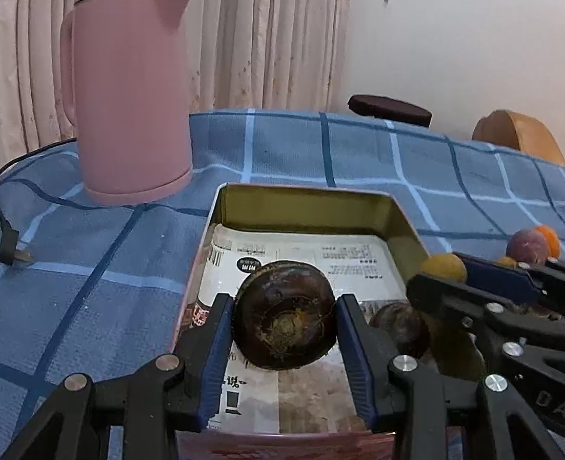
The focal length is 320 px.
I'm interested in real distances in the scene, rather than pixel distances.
Pixel (184, 350) is how far from pixel (87, 114)?
approximately 27.5 cm
In this picture, how far from the camera is pixel (184, 350)?
approximately 8.5 cm
Work out how far pixel (408, 167) is from the camera's viewpoint.
approximately 41.4 cm
What depth would a depth sensor at the camera report for pixel (329, 192)?
approximately 25.9 cm
